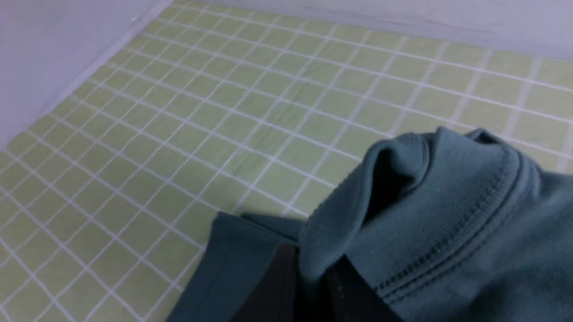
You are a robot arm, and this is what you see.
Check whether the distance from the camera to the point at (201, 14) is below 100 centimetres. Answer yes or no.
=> Yes.
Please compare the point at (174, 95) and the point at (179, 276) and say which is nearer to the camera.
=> The point at (179, 276).
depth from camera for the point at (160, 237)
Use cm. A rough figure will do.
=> 43 centimetres.
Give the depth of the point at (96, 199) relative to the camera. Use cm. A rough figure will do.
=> 50 centimetres.
